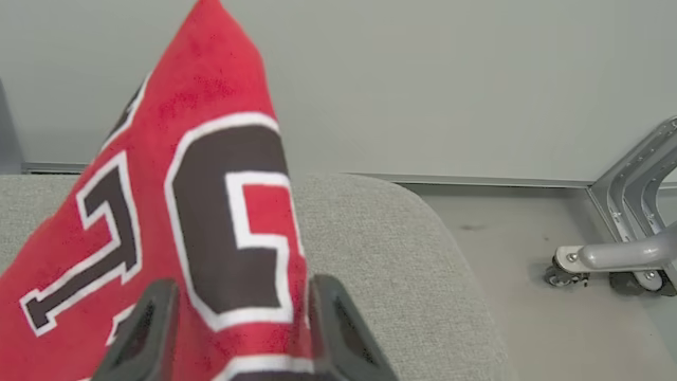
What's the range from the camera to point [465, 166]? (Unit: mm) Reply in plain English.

The camera is separated from point [465, 166] by 861 mm.

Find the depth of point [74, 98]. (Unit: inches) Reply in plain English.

Point [74, 98] has a depth from the camera of 22.9 in.

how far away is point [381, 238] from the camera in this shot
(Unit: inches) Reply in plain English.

From the viewpoint of this photo, point [381, 238] is 15.4 in away.

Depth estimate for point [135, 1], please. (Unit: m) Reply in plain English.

Point [135, 1] is at a depth of 0.509 m.

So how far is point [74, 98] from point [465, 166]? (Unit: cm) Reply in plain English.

distance from point [74, 98] to point [465, 166] is roughly 57.5 cm

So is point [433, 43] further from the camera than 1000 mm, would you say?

Nope.

